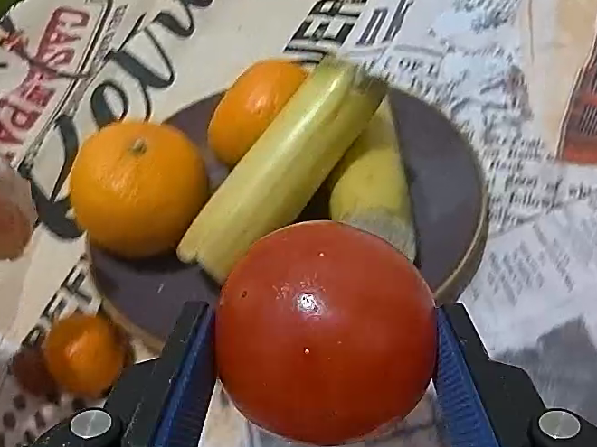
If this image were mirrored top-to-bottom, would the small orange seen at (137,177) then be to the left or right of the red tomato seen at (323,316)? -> Left
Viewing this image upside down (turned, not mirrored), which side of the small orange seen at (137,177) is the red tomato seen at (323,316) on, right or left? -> Left
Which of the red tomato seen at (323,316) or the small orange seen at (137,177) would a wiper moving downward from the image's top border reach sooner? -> The small orange
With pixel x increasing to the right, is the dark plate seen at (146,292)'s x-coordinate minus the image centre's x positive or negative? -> Negative
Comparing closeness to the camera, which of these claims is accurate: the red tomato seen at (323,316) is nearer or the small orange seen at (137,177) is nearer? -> The red tomato is nearer
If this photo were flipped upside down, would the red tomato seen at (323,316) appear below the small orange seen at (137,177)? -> No
